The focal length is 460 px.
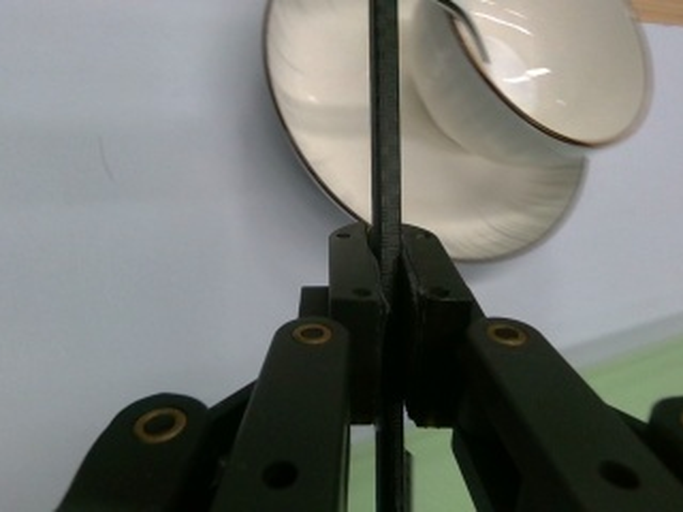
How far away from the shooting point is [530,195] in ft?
0.809

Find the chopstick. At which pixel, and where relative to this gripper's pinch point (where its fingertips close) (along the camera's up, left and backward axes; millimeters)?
(385, 129), offset (28, -1, 16)

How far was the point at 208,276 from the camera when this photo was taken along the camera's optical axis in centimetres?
19.3

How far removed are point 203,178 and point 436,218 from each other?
0.113m

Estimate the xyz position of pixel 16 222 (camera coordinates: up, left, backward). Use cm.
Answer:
(1.2, 12.2, -17.1)

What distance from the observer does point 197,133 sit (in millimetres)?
207

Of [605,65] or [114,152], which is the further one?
[605,65]

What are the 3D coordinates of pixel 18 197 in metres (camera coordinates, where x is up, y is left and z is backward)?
(0.022, 0.123, -0.173)

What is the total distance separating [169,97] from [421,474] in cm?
20.1

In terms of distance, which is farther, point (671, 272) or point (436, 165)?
point (671, 272)

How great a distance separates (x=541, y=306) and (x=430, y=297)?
0.202m

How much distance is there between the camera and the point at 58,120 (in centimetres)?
18.5

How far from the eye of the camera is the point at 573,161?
0.825 feet

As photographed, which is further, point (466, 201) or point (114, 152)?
point (466, 201)

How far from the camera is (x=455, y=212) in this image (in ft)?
0.783

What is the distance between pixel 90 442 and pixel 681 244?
0.360 m

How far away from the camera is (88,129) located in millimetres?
189

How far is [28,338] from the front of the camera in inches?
6.45
